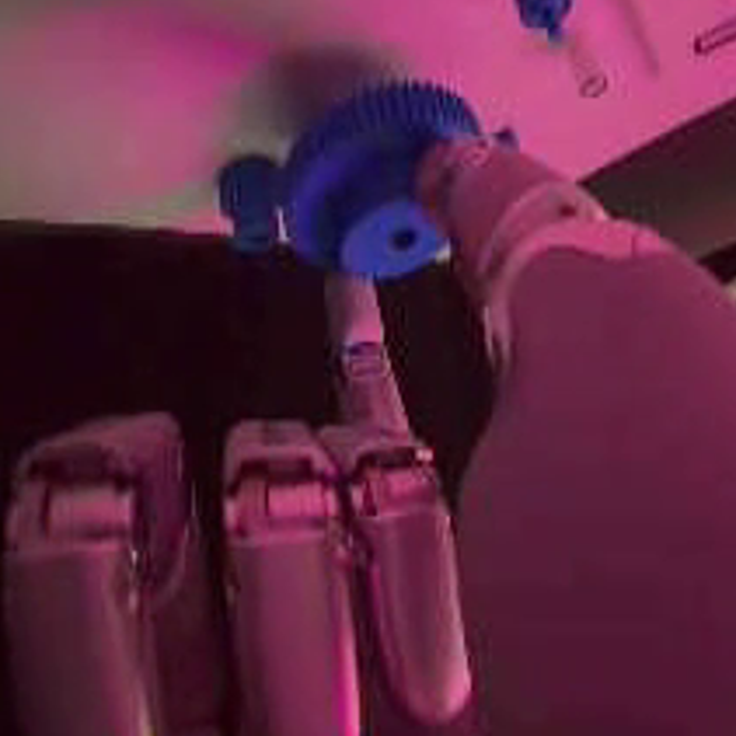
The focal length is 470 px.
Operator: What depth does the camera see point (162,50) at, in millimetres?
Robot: 101 millimetres
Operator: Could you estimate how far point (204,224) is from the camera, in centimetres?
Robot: 18.3 centimetres
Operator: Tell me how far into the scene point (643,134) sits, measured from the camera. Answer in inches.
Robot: 7.3 inches
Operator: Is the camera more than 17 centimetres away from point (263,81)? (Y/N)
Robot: N
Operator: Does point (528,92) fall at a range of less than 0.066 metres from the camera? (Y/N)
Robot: N
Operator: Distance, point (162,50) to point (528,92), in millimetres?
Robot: 117 millimetres
